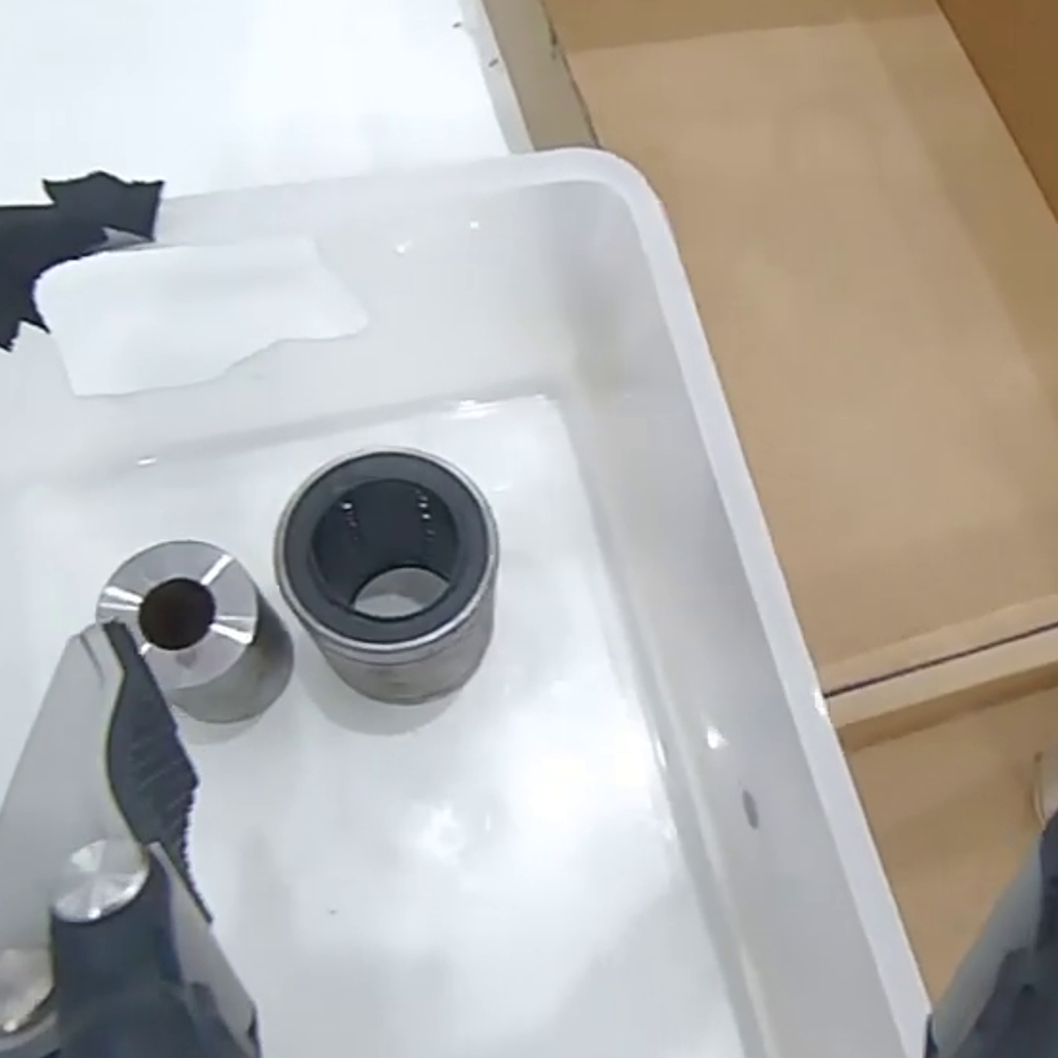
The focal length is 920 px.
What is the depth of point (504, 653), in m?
0.284
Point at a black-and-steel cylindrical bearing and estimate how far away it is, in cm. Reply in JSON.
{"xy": [383, 548], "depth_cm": 25.3}
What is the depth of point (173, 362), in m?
0.247
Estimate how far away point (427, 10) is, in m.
0.362
